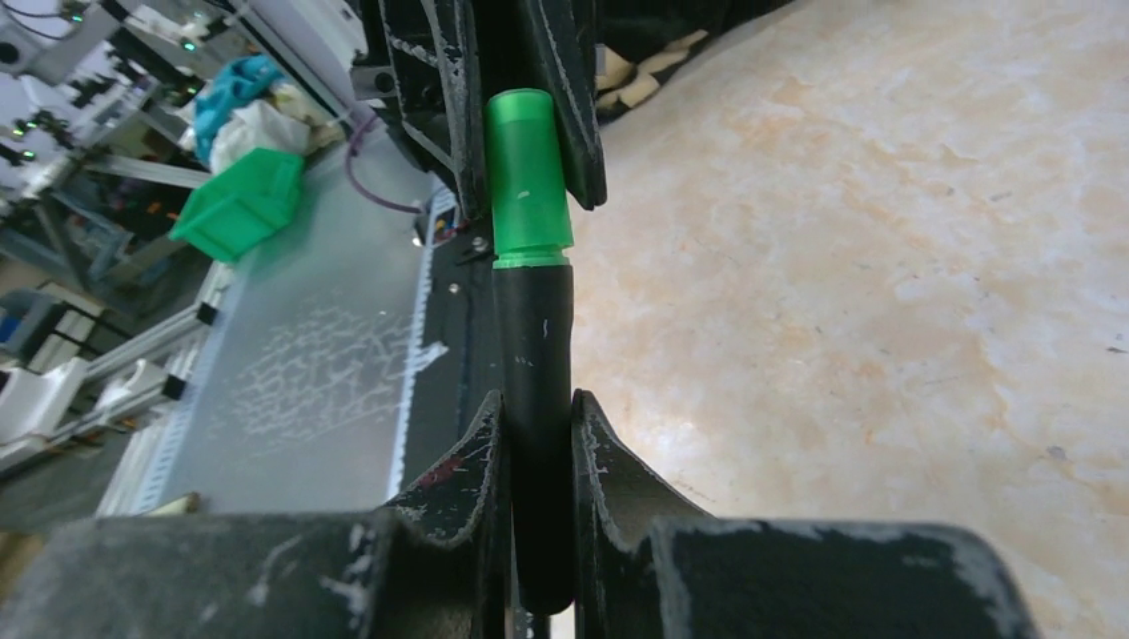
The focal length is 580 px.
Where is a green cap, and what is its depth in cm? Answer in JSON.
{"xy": [523, 152], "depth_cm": 11.3}
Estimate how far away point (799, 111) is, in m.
0.448
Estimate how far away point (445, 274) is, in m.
0.564
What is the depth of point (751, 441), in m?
0.327
